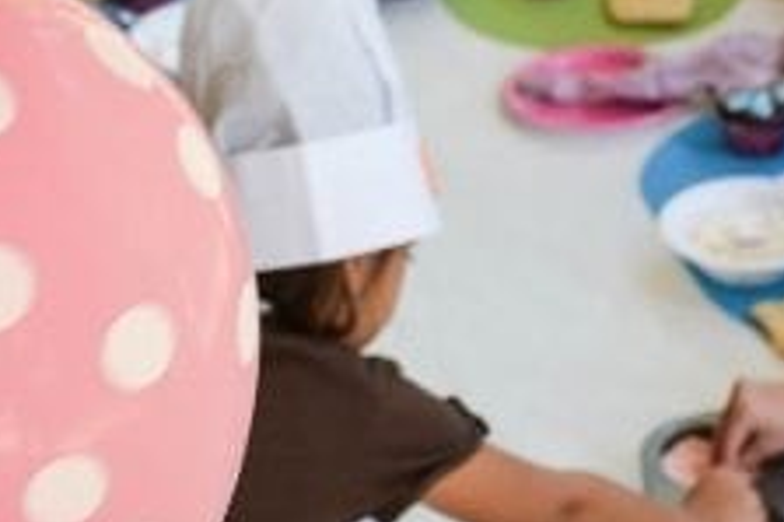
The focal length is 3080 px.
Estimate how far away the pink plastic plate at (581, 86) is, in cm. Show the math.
Endpoints: (510, 120), (674, 97)
Physical size ≈ 17.7 cm
Size in pixels = √((674 − 510)² + (120 − 97)²) = 166 px
Depth = focal length × physical size ÷ size in pixels = 3080 × 17.7 ÷ 166 = 328.4 cm
